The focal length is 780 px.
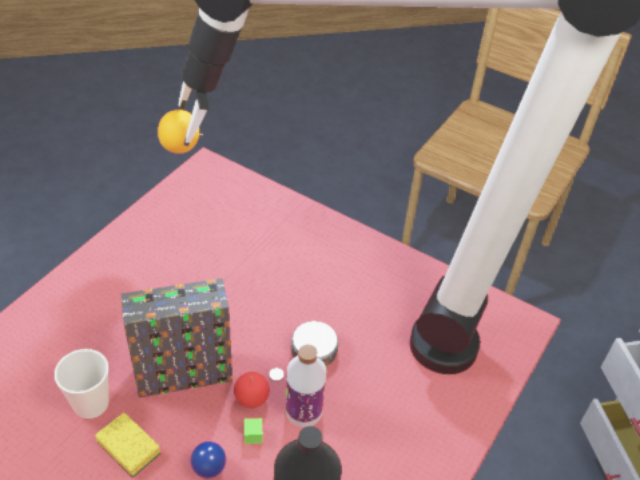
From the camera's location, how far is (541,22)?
7.654 feet

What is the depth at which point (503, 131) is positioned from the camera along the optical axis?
252.7 centimetres

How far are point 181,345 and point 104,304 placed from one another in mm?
284

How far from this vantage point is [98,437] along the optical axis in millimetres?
1244

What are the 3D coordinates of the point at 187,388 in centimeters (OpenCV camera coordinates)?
(-22.9, 25.7, 134.2)

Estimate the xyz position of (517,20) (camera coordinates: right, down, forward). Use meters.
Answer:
(0.597, -0.662, 2.373)

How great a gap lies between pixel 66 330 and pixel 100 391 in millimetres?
217

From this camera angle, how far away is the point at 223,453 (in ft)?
3.996

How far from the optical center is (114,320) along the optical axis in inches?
56.67

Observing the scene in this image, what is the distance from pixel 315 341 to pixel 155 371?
0.287m

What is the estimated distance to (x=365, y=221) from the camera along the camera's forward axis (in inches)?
112.85

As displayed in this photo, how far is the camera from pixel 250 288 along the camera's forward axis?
1.511 meters

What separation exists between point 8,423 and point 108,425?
17.5 cm

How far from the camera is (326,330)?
4.610ft

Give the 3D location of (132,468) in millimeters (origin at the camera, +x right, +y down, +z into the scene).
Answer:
(-292, 357, 1211)

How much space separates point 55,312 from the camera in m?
1.445
